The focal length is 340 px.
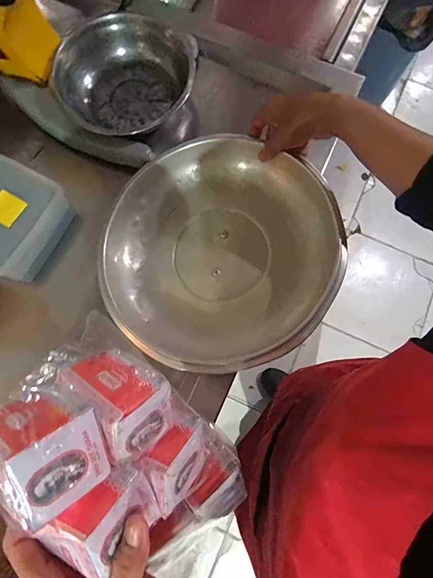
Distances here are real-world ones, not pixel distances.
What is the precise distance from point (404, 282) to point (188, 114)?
1.167 meters

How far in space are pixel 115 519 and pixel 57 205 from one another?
1.251 feet

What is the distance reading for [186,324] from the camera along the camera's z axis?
0.441m

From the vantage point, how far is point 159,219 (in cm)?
48.1

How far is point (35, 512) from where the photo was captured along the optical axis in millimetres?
183

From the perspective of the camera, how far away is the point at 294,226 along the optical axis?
0.455 meters

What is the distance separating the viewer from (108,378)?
0.242m

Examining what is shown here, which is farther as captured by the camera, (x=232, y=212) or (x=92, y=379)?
(x=232, y=212)

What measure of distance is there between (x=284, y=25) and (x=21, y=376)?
98.4 centimetres

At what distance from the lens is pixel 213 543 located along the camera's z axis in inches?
45.07

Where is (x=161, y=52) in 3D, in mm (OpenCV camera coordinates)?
(-83, -358, 513)

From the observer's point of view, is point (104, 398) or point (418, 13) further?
point (418, 13)

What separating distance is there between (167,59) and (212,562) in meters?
1.396

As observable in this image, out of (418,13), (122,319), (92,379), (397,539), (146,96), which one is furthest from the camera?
(418,13)

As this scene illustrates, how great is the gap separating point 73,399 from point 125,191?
320mm

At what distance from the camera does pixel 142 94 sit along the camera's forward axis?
21.18 inches

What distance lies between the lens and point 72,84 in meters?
0.501

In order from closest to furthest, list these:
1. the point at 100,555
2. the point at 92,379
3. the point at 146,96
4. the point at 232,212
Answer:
the point at 100,555 < the point at 92,379 < the point at 232,212 < the point at 146,96

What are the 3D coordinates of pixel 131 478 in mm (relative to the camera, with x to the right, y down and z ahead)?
(-55, 123, 220)

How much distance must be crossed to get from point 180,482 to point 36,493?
10.4 centimetres

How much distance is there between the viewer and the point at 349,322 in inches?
51.60

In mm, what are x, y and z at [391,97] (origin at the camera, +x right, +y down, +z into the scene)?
(845, -925, 1634)
